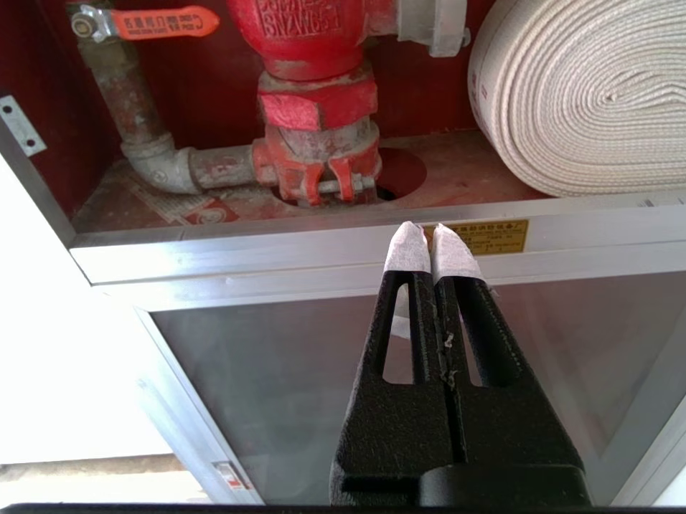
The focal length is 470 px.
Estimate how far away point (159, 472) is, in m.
1.025
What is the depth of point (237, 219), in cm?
40.2
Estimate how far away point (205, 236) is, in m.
0.361
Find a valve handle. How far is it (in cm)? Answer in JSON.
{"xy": [155, 24], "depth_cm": 30.0}
